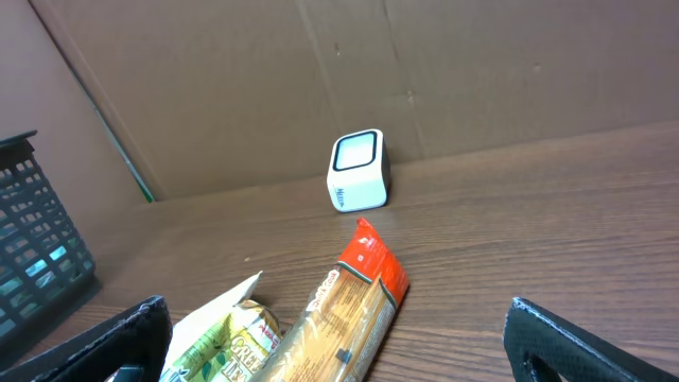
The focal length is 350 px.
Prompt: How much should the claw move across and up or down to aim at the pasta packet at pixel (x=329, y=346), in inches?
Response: Shift it 0.2 inches left and 6.0 inches down.

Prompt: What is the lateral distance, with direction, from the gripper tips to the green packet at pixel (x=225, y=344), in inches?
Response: Just about 4.1 inches left.

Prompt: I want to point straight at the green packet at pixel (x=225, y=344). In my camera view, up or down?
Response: Down, as the camera sees it.

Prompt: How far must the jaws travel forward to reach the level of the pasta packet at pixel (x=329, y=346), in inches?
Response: About 4.8 inches.

